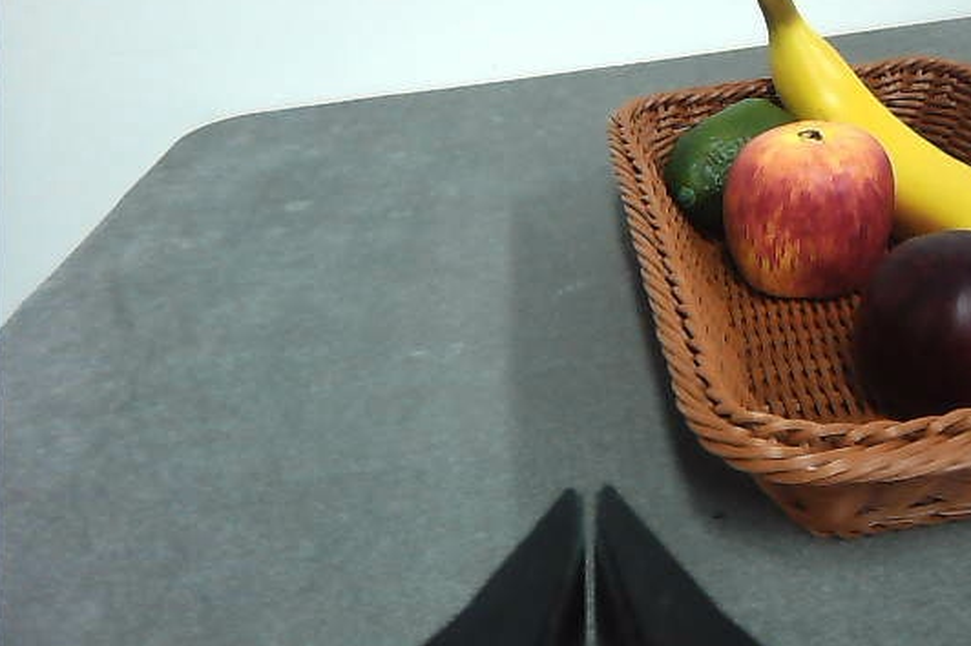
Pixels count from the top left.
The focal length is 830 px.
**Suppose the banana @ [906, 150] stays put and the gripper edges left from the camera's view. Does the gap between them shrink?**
No.

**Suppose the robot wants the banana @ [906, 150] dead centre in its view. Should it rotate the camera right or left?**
Right.

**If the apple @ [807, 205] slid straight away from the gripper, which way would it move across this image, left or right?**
Right.

